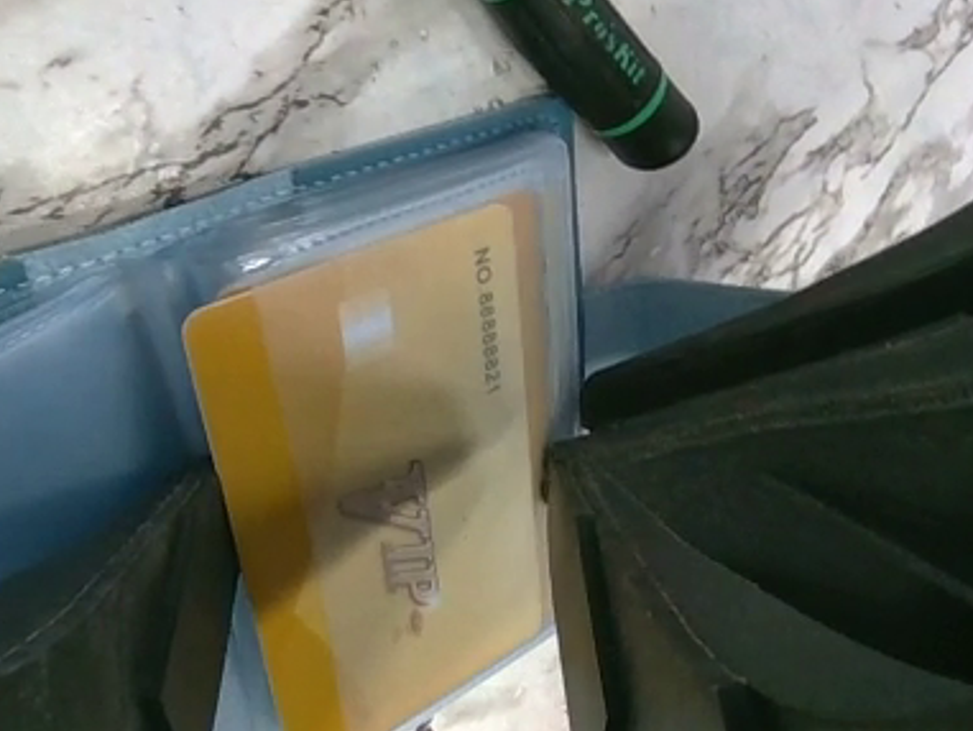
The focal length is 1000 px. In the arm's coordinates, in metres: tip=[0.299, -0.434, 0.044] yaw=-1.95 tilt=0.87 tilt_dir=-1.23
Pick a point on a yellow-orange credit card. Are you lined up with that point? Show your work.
Yellow-orange credit card: at (371, 384)
Where the gripper would land if it went straight down: (381, 479)
Offset right in the image ≈ -0.001 m
Offset up in the image ≈ 0.017 m
Image right, in the arm's axes = (cos(yaw), sin(yaw)) = (cos(-1.95), sin(-1.95)) = (-0.370, -0.929)
Image up, in the arm's axes = (-sin(yaw), cos(yaw)) = (0.929, -0.370)
Move = offset right × image right + offset up × image up = -0.001 × (-0.370, -0.929) + 0.017 × (0.929, -0.370) = (0.016, -0.005) m
Goal = tip + move = (0.299, -0.434) + (0.016, -0.005) = (0.315, -0.439) m
Distance to move = √(0.016² + (-0.005)²) = 0.017 m
Lined up (within 0.02 m)? 0.017 < 0.02, so yes
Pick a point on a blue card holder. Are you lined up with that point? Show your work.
Blue card holder: at (31, 341)
Where the gripper would land if it went straight down: (381, 479)
Offset right in the image ≈ -0.043 m
Offset up in the image ≈ 0.029 m
Image right, in the arm's axes = (cos(yaw), sin(yaw)) = (cos(-1.95), sin(-1.95)) = (-0.370, -0.929)
Image up, in the arm's axes = (-sin(yaw), cos(yaw)) = (0.929, -0.370)
Move = offset right × image right + offset up × image up = -0.043 × (-0.370, -0.929) + 0.029 × (0.929, -0.370) = (0.043, 0.029) m
Goal = tip + move = (0.299, -0.434) + (0.043, 0.029) = (0.342, -0.405) m
Distance to move = √(0.043² + 0.029²) = 0.052 m
Lined up (within 0.02 m)? 0.052 ≥ 0.02, so no
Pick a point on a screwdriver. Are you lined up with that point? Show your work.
Screwdriver: at (565, 26)
Where the gripper would land if it went straight down: (381, 479)
Offset right in the image ≈ 0.043 m
Offset up in the image ≈ 0.065 m
Image right, in the arm's axes = (cos(yaw), sin(yaw)) = (cos(-1.95), sin(-1.95)) = (-0.370, -0.929)
Image up, in the arm's axes = (-sin(yaw), cos(yaw)) = (0.929, -0.370)
Move = offset right × image right + offset up × image up = 0.043 × (-0.370, -0.929) + 0.065 × (0.929, -0.370) = (0.044, -0.064) m
Goal = tip + move = (0.299, -0.434) + (0.044, -0.064) = (0.343, -0.498) m
Distance to move = √(0.044² + (-0.064)²) = 0.078 m
Lined up (within 0.02 m)? 0.078 ≥ 0.02, so no
